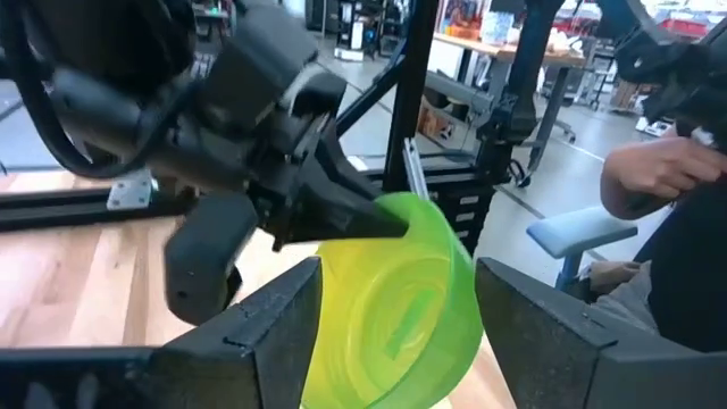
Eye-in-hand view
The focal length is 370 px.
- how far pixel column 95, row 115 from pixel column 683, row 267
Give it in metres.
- 0.803 metres
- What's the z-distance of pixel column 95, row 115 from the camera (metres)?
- 0.174 metres
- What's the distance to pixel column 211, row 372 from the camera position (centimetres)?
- 4.6 centimetres
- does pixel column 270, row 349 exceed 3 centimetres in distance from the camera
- yes
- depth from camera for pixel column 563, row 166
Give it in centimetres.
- 316.5 centimetres
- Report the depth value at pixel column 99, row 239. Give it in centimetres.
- 46.6 centimetres
